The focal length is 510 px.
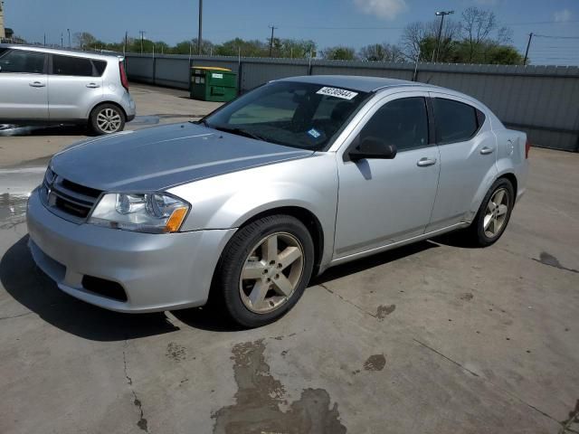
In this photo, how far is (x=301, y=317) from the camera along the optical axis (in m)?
3.48

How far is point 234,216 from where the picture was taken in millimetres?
2879

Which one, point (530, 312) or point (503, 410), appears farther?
point (530, 312)

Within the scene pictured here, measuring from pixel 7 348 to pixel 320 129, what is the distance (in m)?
2.40

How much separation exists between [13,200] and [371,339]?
4130 millimetres

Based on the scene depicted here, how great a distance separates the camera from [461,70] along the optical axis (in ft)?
54.3

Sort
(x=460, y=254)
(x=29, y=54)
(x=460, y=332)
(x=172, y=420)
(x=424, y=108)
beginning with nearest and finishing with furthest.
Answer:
1. (x=172, y=420)
2. (x=460, y=332)
3. (x=424, y=108)
4. (x=460, y=254)
5. (x=29, y=54)

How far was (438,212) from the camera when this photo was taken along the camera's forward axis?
4.37 metres

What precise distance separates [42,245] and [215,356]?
1.21 meters

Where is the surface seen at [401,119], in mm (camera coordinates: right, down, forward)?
(880, -766, 4031)

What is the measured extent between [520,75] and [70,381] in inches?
613

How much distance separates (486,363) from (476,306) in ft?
2.76

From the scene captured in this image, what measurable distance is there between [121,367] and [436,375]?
178 cm

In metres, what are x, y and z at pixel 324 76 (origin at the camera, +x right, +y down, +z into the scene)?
(0.31, -1.26, 4.58)

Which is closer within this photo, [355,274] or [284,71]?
[355,274]

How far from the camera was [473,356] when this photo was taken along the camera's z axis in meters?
3.21

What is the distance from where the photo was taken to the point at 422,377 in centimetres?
295

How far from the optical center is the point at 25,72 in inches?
354

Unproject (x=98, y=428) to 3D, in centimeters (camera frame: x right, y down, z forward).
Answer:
(-88, 97, 235)

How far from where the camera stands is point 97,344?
296 cm

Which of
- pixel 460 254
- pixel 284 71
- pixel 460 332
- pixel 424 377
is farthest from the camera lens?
pixel 284 71

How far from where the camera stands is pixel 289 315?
11.5 ft
